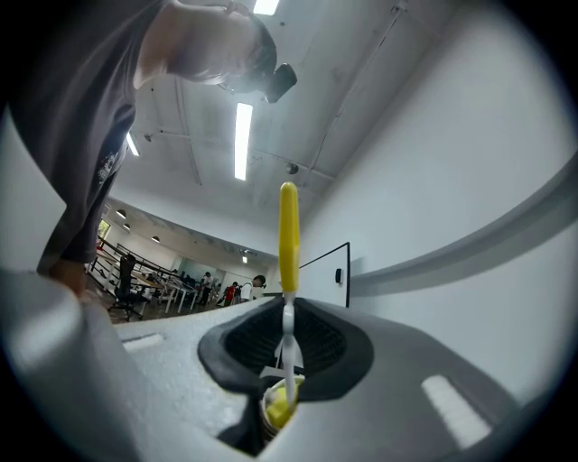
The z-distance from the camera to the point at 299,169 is 8 ft.
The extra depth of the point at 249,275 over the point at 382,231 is 17 ft.
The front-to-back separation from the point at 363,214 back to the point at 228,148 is 3 ft.
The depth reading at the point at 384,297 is 3 ft.
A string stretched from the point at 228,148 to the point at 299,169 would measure 5 ft.
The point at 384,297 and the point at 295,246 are 4 ft apart.
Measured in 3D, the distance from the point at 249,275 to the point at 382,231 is 20 ft.
